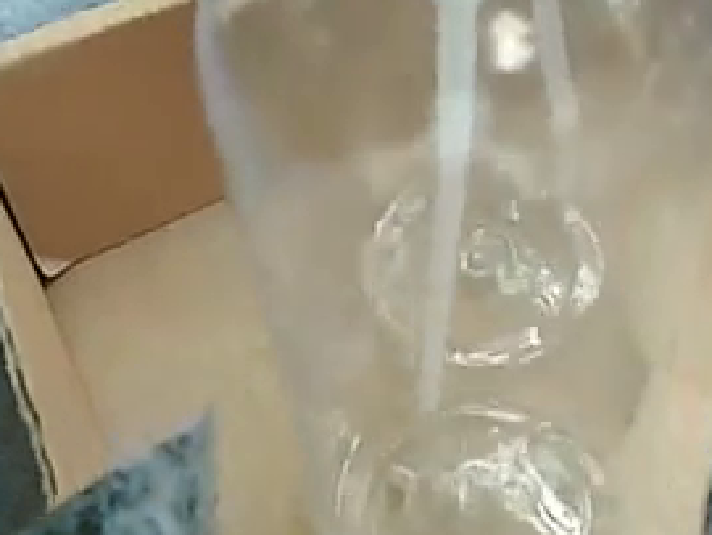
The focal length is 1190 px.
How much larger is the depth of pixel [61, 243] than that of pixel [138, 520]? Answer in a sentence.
How much farther pixel [61, 243] is than pixel [138, 520] from the camera: 8.0 cm.
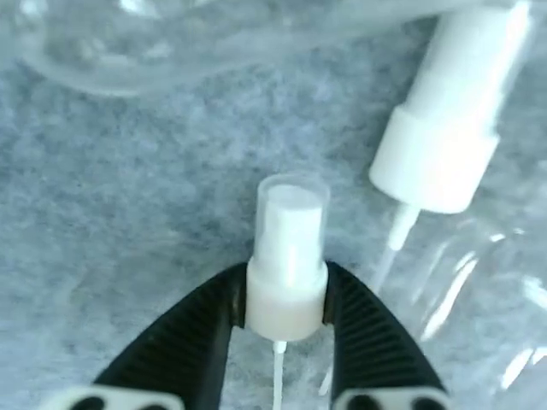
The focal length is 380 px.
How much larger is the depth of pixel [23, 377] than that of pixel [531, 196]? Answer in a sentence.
How much farther pixel [23, 377] is than pixel [531, 196] from the camera: 6.0 cm.
